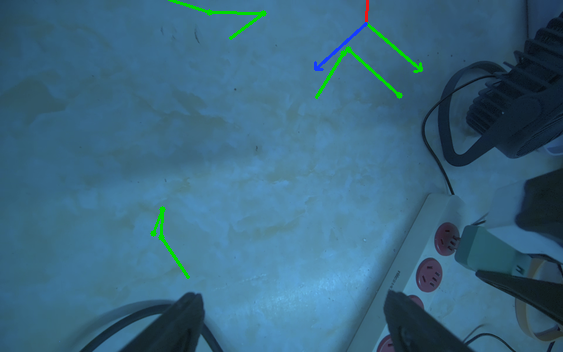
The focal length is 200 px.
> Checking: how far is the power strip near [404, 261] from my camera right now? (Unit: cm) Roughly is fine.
23 centimeters
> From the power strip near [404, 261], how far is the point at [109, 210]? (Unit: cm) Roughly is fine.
30 centimeters
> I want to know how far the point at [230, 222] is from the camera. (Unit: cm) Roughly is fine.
19 centimeters
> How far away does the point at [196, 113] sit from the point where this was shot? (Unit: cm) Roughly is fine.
18 centimeters
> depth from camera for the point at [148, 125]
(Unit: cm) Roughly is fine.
17 centimeters
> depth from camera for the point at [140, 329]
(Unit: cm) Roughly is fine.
18 centimeters
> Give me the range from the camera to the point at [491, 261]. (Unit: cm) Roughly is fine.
18 centimeters
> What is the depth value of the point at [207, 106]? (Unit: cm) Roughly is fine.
18 centimeters
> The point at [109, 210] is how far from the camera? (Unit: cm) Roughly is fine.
17 centimeters
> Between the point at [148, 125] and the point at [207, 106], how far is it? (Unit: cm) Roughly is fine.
5 centimeters
